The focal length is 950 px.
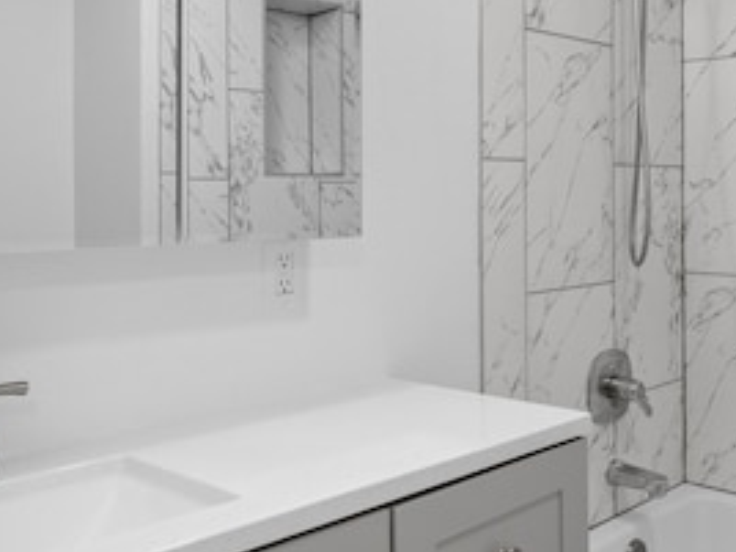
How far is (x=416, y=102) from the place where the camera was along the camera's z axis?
1897 mm

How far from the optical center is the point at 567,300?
224cm

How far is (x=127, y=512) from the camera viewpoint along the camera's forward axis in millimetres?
1352

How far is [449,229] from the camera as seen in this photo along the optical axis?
1980mm

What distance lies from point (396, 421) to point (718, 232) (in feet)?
4.50

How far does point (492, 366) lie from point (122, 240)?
36.3 inches

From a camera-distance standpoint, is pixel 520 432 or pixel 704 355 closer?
pixel 520 432

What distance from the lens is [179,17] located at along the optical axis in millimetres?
1478

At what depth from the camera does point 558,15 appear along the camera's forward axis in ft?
7.13

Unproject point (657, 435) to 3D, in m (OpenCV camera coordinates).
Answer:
(0.79, 0.44, 2.52)

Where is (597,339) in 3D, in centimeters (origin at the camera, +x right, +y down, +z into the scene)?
(57, 16, 231)

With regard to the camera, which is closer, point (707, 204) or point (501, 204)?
point (501, 204)

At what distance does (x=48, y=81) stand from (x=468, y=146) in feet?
2.96

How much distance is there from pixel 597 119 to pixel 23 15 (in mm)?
1391

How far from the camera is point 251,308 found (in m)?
1.68

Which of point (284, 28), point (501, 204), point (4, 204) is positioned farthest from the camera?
point (501, 204)

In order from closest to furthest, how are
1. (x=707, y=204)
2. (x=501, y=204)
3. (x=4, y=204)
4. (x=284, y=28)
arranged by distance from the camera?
(x=4, y=204) → (x=284, y=28) → (x=501, y=204) → (x=707, y=204)

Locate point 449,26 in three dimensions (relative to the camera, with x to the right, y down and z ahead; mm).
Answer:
(172, -524, 1950)

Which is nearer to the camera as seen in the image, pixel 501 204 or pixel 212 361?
pixel 212 361

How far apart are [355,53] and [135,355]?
0.65 m

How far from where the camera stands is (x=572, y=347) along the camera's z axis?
7.39 feet

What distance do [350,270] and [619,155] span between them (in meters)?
0.91

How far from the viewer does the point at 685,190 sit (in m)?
2.57
